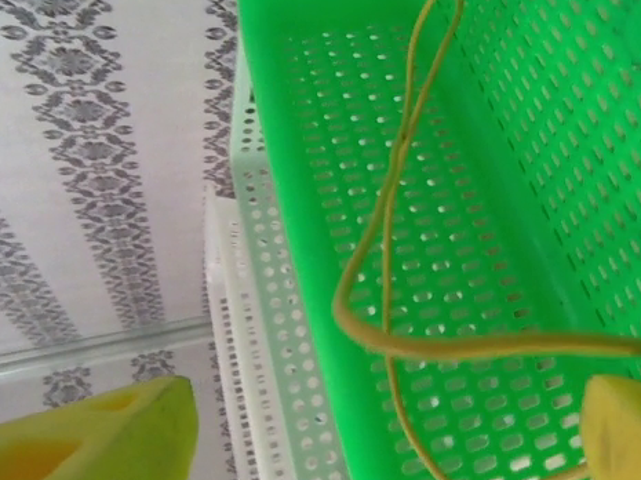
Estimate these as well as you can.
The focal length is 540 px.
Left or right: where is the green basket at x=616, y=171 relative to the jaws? I'd say right.
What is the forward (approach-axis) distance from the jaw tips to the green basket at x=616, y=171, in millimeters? 102 mm from the fingertips.
